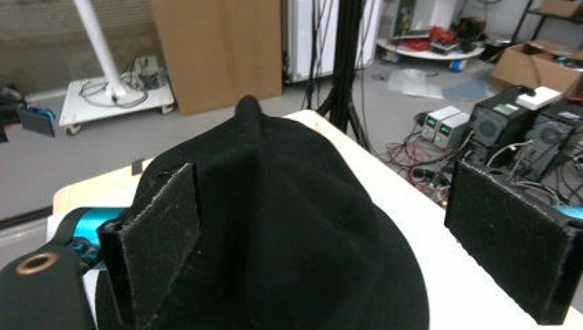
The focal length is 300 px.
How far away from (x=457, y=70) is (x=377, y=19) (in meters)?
0.936

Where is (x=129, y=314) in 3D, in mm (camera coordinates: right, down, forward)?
(-35, 32, 64)

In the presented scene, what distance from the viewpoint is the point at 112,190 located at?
571mm

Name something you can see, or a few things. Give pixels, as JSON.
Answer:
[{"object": "hat", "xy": [275, 206]}]

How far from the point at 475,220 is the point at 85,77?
9.495ft

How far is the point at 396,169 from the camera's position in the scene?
1603mm

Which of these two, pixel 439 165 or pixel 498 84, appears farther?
pixel 498 84

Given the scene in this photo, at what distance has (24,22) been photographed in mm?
1996

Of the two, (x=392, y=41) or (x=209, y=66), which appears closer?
(x=209, y=66)

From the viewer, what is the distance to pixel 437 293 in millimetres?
388

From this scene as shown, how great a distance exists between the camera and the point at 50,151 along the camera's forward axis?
1749 millimetres

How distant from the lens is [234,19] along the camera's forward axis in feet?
5.933

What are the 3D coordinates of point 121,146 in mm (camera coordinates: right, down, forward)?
(-1017, -108, 1781)

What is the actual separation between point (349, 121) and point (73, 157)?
1.587m

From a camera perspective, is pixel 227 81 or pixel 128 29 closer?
pixel 227 81

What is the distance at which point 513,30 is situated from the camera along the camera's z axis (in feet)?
9.066

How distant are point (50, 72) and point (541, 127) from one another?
10.249 ft

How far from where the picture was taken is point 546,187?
1446 mm
